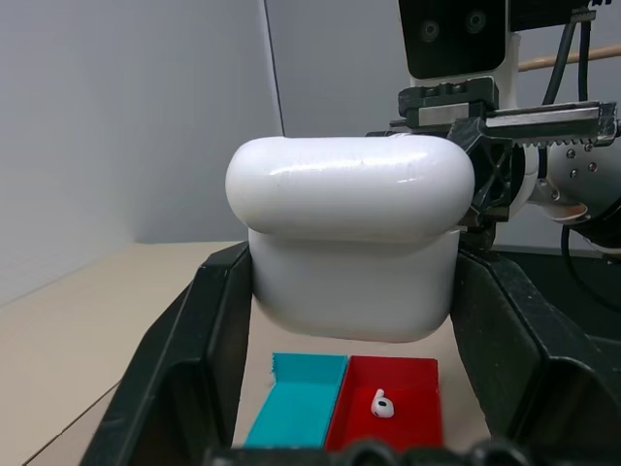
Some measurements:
The range from the camera to the spot at pixel column 212, row 404 is 65 mm.
Measured from the camera, the spot at pixel column 435, row 23 is 147 mm away.
The spot at pixel column 476, row 130 is at a depth of 116 mm.
The distance between the lens and the spot at pixel column 603, row 197 is 235 mm.
Measured point to point, the spot at pixel column 476, row 130 and the spot at pixel column 346, row 315 are 71 mm apart.
